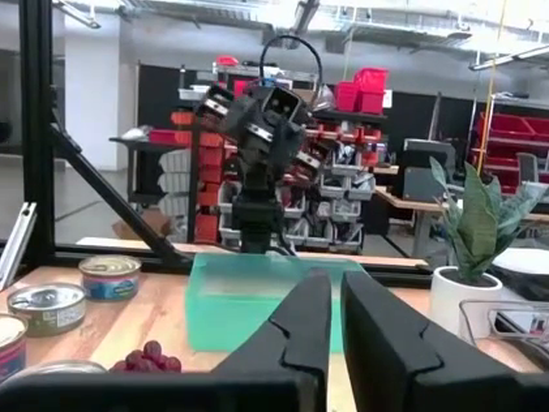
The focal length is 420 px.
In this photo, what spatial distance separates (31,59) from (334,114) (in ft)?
5.720

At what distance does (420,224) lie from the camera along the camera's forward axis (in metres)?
2.603

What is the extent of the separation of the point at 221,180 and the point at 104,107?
108.05 inches

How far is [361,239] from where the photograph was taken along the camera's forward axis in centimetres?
241.6

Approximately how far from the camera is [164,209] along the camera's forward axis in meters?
2.799

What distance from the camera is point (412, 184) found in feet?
7.486

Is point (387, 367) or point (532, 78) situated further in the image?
point (532, 78)

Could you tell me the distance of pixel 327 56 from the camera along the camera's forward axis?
15.666ft

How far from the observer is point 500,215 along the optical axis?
21.63 inches

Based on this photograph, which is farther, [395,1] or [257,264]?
[395,1]

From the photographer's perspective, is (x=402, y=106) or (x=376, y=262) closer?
(x=376, y=262)

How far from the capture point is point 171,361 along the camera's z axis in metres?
0.398

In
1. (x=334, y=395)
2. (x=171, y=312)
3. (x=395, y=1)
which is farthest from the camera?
(x=395, y=1)

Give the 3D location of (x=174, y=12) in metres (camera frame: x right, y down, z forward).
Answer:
(-1.074, -2.077, 4.581)

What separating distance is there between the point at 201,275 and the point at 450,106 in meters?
4.831

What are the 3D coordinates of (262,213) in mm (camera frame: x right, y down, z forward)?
(-19, 12, 706)

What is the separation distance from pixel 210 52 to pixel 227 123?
4.526 meters

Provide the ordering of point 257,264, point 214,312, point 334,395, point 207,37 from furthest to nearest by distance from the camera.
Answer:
point 207,37 > point 257,264 > point 214,312 > point 334,395

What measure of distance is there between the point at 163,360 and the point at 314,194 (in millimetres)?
2008

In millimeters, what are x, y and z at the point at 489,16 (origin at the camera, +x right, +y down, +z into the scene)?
(2176, -1919, 4172)

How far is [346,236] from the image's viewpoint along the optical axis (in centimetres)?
236.1

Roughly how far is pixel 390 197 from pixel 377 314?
2.344 meters

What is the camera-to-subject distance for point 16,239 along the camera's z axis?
661mm
